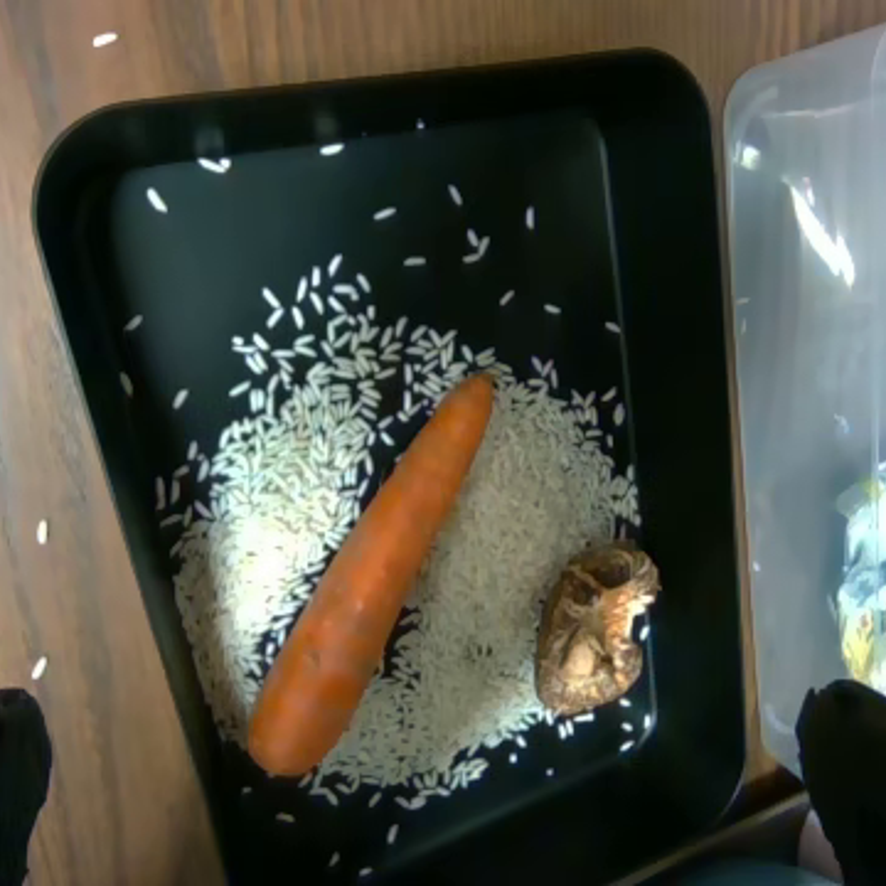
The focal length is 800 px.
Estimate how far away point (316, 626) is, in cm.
23.6
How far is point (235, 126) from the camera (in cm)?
20.2
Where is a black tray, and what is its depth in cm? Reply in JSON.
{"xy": [102, 296], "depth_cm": 21.3}
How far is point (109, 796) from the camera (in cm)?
24.4
